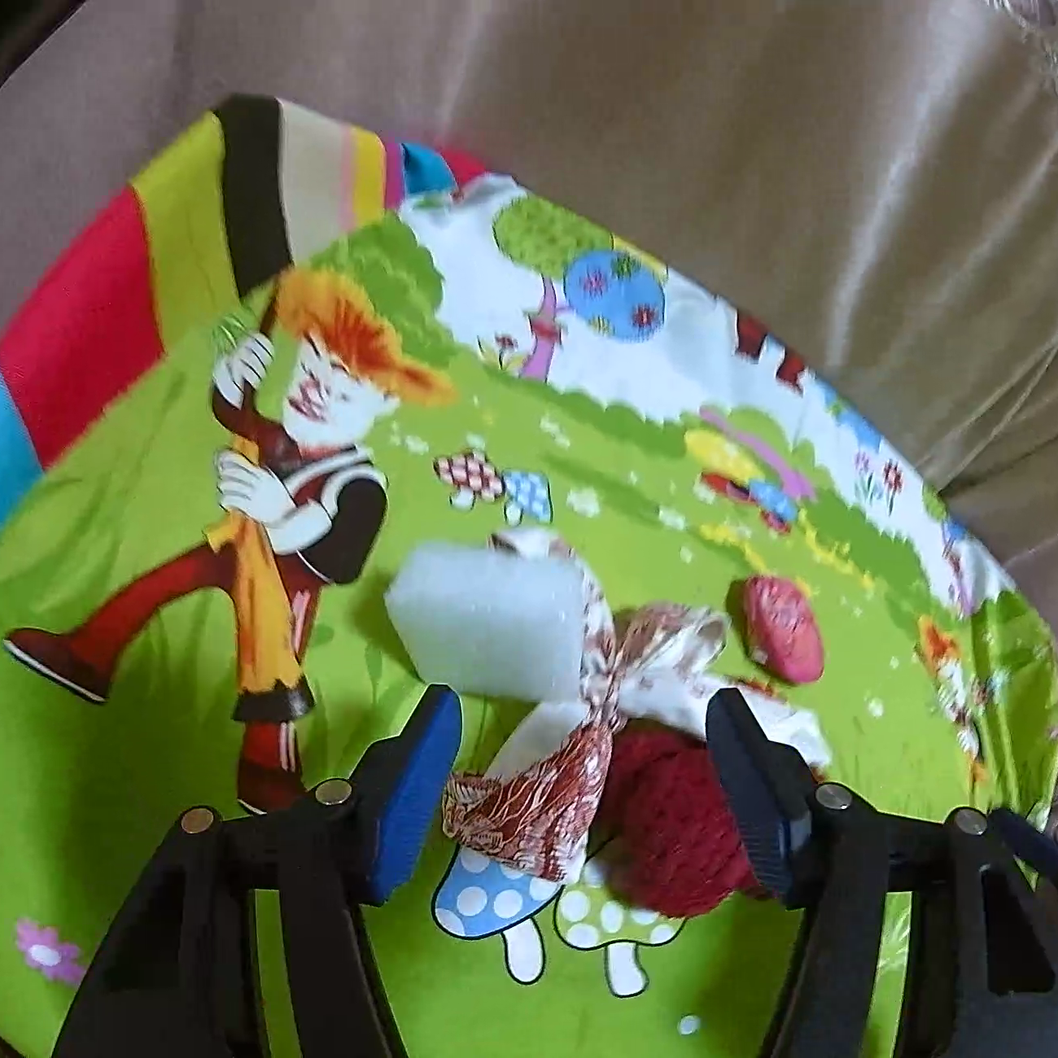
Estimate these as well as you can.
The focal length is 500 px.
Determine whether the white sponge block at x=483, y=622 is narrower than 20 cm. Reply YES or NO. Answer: YES
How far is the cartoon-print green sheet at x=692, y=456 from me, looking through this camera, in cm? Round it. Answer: Roughly 37 cm from the viewpoint.
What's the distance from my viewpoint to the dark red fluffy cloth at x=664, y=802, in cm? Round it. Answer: It's about 15 cm away.
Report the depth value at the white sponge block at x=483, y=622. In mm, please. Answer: About 147 mm.
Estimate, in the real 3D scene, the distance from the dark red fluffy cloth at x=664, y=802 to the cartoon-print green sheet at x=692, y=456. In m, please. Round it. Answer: roughly 0.27 m
